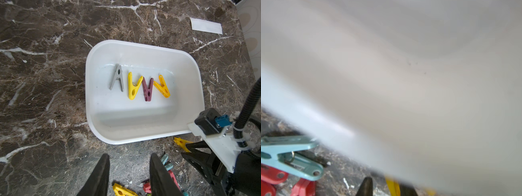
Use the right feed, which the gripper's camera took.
How much should the claw move across and up or down to aim at the yellow clothespin at [393, 193]? Measure in centimetres.
Answer:
right 0.5, down 0.1
